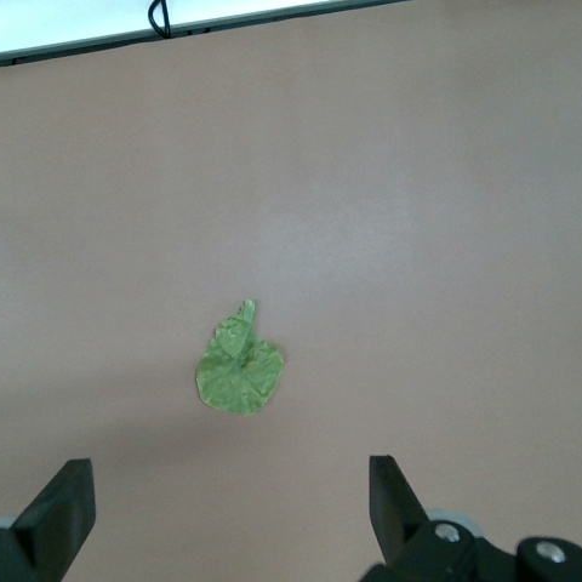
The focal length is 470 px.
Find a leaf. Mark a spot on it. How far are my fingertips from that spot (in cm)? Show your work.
Where the fingertips would meet: at (232, 463), depth ≈ 16.4 cm
Leaf: at (240, 369), depth ≈ 62.5 cm
Ahead = object depth - fingertip depth = 62.5 - 16.4 = 46.1 cm
Right of the fingertips ≈ -1.9 cm
Down from the fingertips ≈ 4.2 cm
Straight-line distance = √(ahead² + right² + down²) = √(46.1² + (-1.9)² + 4.2²) = 46.3 cm
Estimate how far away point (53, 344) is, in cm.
62.3
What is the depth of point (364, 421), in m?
0.62
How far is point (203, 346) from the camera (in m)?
0.62
